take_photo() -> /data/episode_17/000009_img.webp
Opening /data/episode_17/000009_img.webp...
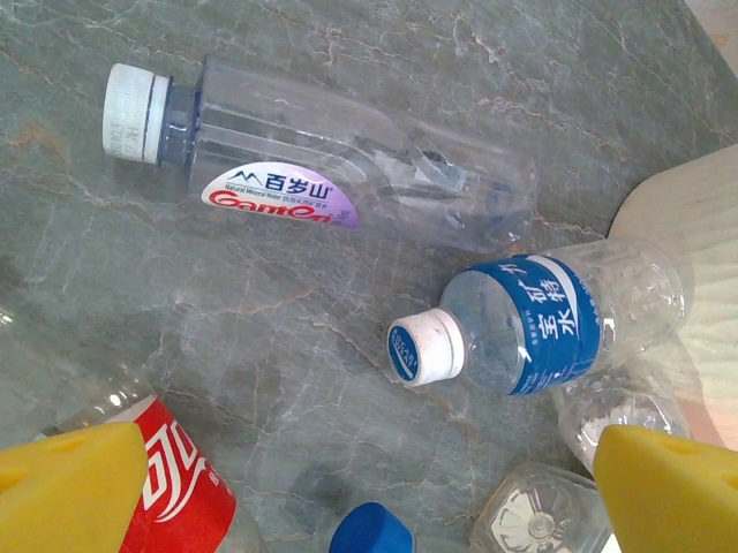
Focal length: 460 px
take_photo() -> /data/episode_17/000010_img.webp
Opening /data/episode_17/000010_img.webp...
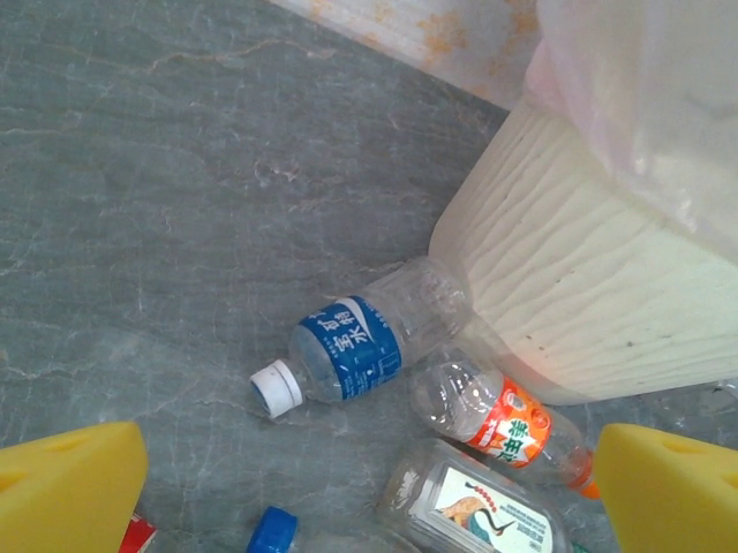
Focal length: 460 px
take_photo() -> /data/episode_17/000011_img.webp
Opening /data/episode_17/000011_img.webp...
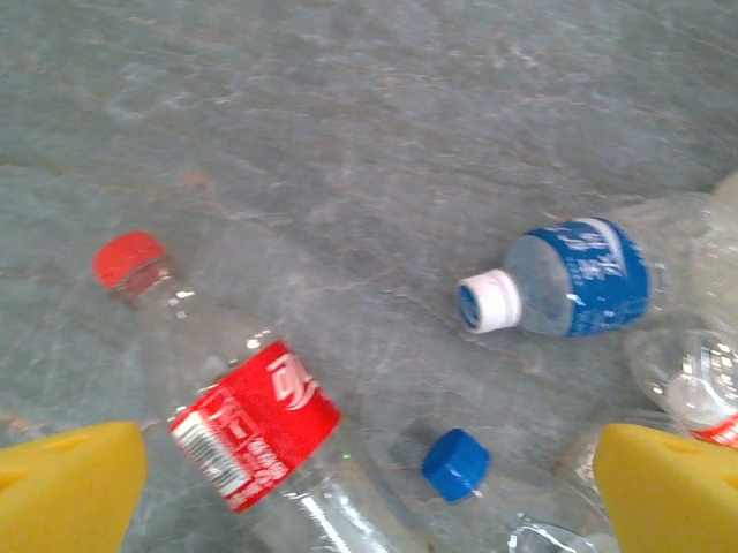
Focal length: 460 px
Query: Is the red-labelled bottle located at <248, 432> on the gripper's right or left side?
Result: left
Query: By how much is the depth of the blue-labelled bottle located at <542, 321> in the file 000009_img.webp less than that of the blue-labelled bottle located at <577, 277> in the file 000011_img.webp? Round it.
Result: 3 cm
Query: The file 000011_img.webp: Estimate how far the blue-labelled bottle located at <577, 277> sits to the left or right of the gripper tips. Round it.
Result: 10 cm right
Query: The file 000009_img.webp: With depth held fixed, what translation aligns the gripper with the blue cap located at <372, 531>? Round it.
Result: 0 cm right, 9 cm down
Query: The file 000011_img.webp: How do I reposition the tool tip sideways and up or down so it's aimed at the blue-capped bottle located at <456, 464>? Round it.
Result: 4 cm right, 9 cm down
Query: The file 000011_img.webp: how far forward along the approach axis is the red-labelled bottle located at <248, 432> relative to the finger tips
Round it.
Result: 6 cm
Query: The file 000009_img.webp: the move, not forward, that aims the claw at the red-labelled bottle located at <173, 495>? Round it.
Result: 6 cm left, 4 cm down
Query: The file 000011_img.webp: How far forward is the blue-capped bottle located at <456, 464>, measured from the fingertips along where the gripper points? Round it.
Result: 8 cm
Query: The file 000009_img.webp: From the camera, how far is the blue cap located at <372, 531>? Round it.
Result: 17 cm
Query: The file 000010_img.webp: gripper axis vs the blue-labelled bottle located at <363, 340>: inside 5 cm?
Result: no
